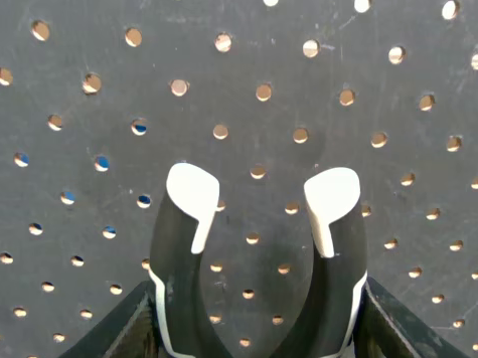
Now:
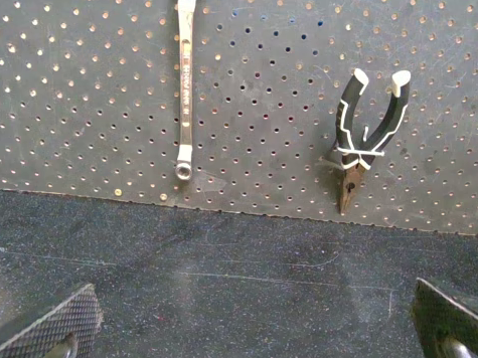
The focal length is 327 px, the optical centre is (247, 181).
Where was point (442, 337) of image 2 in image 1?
on the gripper
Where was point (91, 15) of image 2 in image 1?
out of view
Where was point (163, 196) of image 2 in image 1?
out of view
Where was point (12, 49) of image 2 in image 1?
out of view
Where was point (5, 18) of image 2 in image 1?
out of view
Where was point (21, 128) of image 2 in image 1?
out of view
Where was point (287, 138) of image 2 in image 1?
out of view
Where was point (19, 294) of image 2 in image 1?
out of view
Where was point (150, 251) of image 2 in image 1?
out of view
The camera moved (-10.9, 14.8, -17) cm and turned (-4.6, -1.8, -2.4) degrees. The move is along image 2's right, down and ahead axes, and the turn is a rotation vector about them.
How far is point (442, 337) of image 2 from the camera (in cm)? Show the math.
Same point in image 1: it moves with the camera, so can't triangulate
Depth by eye ≈ 7.5 cm
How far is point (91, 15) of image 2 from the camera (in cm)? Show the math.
Same point in image 1: out of view, so can't triangulate
Depth by eye ≈ 29.1 cm
